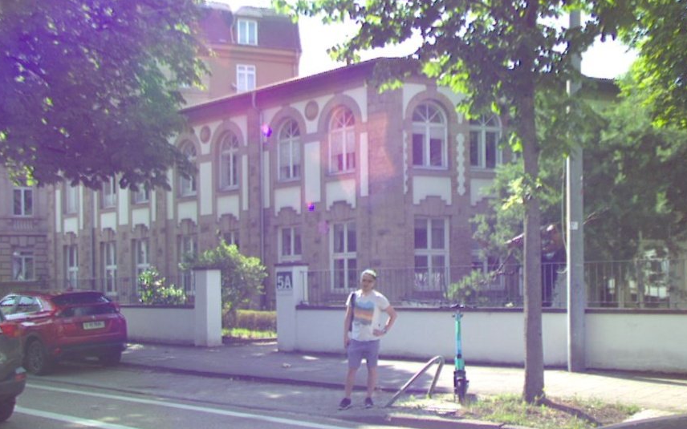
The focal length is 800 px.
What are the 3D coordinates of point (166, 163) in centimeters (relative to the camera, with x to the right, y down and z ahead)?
(-406, -113, 1861)

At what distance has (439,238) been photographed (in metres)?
25.3

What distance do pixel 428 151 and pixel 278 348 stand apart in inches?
375

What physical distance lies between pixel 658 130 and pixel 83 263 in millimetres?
25215

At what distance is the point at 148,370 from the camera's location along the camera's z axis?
15969 millimetres

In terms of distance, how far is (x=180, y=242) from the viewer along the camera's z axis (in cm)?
3084

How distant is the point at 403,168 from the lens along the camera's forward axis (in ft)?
79.0

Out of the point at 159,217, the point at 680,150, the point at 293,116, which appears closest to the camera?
the point at 680,150

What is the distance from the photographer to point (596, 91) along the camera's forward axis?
895cm

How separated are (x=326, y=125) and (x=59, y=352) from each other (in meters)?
12.8

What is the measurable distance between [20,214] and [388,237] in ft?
96.7

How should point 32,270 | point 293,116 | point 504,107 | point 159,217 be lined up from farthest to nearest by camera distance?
point 32,270 > point 159,217 > point 293,116 > point 504,107

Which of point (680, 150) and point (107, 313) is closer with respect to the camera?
point (107, 313)

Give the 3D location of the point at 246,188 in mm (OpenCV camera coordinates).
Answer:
(-3369, -891, 28097)

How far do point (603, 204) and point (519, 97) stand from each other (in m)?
9.68

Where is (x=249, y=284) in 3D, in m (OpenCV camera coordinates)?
(-2.42, 1.74, 20.53)

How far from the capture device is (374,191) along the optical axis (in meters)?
23.9

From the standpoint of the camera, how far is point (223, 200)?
28966 millimetres

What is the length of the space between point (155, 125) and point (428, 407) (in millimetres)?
10435

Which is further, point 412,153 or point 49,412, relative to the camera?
point 412,153

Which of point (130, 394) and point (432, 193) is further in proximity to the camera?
point (432, 193)

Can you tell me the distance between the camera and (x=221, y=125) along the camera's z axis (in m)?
29.2

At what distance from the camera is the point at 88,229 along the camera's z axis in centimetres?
3488
